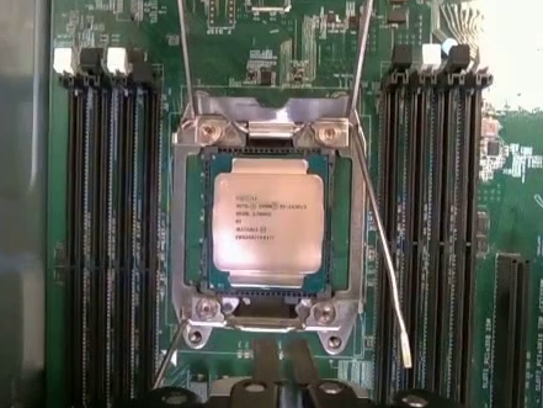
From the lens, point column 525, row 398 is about 7.6 inches away.
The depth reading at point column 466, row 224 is 7.5 inches.
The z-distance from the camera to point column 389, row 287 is 7.6 inches.
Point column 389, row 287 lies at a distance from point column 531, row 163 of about 2.9 inches.
